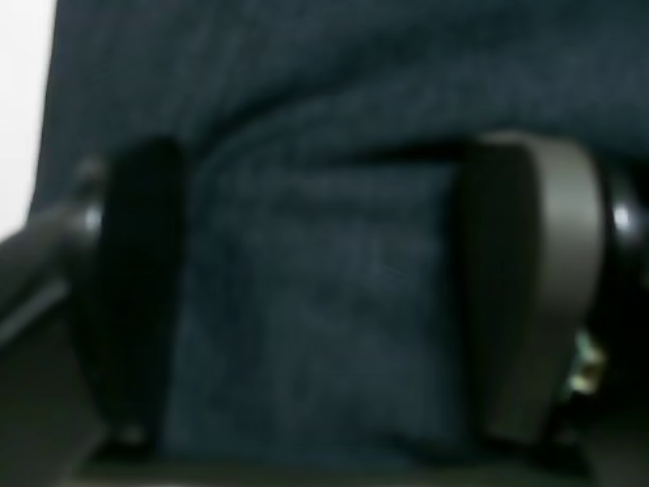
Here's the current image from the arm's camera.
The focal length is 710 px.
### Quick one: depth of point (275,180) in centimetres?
11.0 centimetres

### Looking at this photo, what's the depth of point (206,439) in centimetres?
10.6 centimetres

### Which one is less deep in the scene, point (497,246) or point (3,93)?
Point (497,246)

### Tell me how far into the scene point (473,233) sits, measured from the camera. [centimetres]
10.2 centimetres

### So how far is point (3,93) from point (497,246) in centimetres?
8.7 centimetres

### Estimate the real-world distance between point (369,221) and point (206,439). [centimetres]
4.1 centimetres

